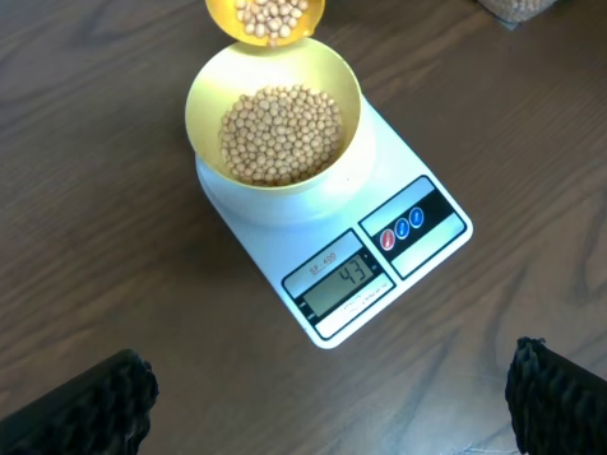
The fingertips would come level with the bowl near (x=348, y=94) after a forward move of 9.1 inches.
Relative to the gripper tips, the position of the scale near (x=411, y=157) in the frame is higher.
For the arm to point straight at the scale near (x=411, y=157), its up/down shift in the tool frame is 1.0 inches down.
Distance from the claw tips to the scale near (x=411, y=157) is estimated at 10.3 inches.
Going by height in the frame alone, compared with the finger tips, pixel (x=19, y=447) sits lower.
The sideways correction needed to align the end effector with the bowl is 0.5 inches to the right.
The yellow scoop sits 8.5 inches from the gripper's fingertips.
